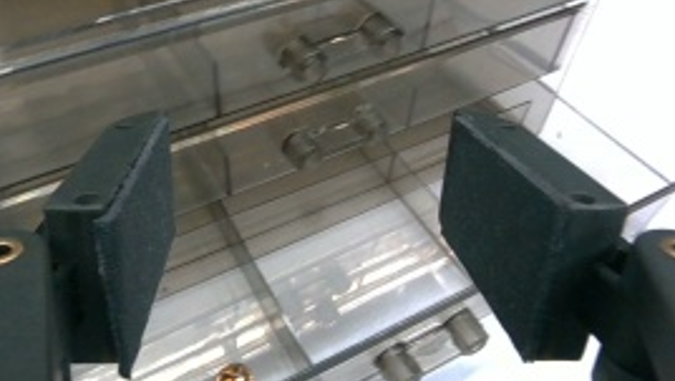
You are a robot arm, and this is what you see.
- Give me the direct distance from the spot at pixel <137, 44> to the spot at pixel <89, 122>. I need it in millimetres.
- 23 millimetres
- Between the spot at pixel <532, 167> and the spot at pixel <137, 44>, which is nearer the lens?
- the spot at pixel <532, 167>
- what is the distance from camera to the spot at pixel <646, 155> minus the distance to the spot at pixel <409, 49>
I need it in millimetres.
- 93 millimetres
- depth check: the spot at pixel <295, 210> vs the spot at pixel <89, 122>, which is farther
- the spot at pixel <295, 210>
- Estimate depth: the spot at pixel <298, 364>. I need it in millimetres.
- 182 millimetres
